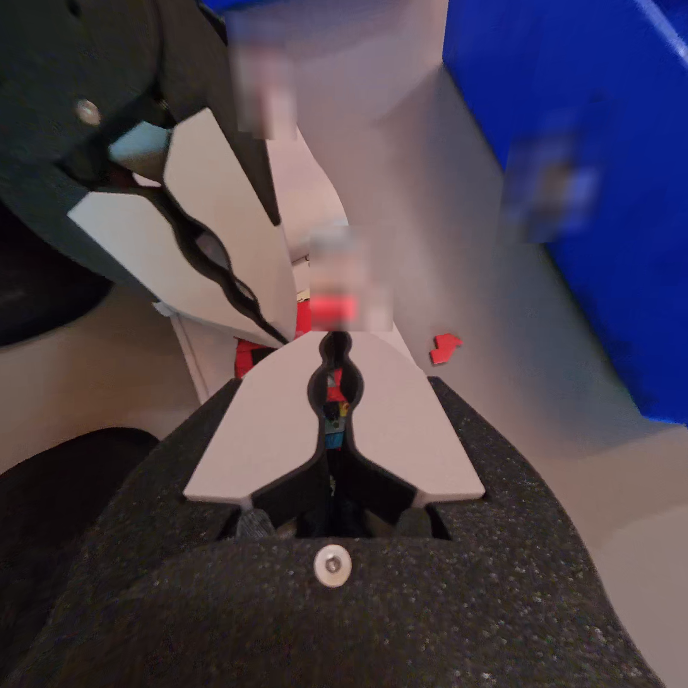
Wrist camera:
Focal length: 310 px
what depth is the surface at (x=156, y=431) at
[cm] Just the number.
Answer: 18.7
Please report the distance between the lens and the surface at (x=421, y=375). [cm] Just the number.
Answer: 9.7
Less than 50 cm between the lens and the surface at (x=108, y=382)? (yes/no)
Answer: Yes
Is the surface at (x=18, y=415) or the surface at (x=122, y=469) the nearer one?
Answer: surface at (x=122, y=469)
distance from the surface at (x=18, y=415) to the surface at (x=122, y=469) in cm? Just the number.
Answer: 9.2
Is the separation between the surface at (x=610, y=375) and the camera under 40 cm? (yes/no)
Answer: Yes
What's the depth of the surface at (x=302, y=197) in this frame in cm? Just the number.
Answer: 18.6
